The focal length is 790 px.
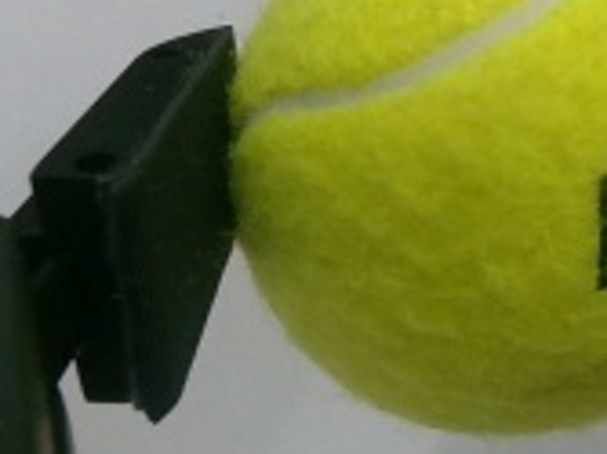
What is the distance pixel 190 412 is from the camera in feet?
0.793

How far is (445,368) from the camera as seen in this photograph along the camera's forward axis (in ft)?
0.227

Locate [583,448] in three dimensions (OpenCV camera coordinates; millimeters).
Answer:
(84, 67, 233)

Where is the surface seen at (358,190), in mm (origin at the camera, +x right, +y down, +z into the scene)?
(5, -3, 65)

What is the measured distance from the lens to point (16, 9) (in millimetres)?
332

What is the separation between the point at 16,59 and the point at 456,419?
281 mm

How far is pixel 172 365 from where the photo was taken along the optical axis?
85 millimetres

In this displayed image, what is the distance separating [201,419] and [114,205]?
17.7 centimetres

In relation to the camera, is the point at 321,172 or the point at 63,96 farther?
the point at 63,96

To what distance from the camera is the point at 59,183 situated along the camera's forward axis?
0.074 meters

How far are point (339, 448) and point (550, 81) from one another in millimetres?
192

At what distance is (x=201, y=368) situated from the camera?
0.249m

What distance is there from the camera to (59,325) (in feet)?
0.258

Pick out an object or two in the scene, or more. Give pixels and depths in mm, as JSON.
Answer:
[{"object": "held ball", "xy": [507, 154], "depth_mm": 60}]

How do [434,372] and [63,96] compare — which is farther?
[63,96]

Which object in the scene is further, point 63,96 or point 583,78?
point 63,96

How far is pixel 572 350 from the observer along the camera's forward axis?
65 millimetres
